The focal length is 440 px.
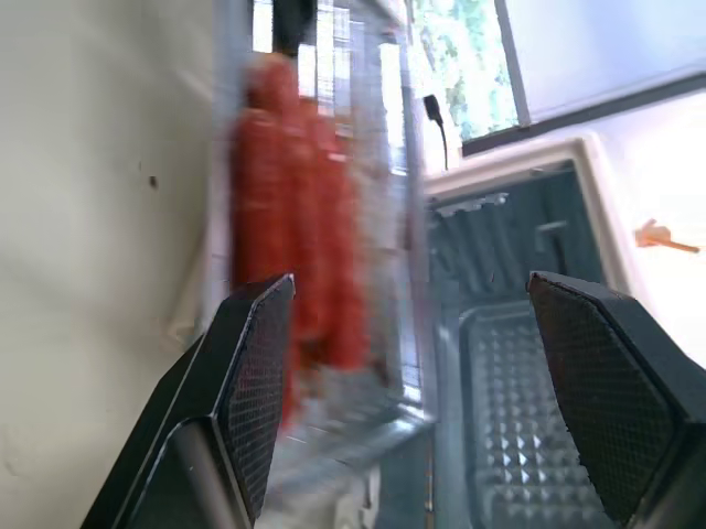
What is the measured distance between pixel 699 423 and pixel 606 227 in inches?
8.77

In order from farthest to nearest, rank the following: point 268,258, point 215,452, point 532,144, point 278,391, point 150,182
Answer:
point 532,144 → point 150,182 → point 268,258 → point 278,391 → point 215,452

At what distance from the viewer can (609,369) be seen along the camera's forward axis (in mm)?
69

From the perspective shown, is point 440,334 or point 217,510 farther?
point 440,334

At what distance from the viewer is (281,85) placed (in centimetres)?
15.4

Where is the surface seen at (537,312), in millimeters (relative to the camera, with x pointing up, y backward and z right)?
(-11, -101, 45)

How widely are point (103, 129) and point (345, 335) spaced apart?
132mm

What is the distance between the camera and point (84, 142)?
17.0 cm

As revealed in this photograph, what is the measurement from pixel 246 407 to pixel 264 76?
0.125 metres

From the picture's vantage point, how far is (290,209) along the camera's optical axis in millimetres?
147

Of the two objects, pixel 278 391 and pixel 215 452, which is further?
pixel 278 391

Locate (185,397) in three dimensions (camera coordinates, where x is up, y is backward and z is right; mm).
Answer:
(-19, -62, -23)

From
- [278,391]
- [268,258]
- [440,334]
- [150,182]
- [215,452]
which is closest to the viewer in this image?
[215,452]

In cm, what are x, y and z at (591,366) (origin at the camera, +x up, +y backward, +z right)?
(-1.7, -7.3, 4.2)

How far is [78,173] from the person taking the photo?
16.5 cm

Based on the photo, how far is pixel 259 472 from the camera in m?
0.073

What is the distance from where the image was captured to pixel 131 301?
0.172m

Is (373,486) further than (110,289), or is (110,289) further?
(373,486)

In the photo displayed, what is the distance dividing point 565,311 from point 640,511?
34 mm

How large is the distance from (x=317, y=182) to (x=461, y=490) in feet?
0.996

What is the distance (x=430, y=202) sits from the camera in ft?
1.207

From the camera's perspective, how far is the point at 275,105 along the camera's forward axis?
0.494 feet

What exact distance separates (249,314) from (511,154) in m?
0.305
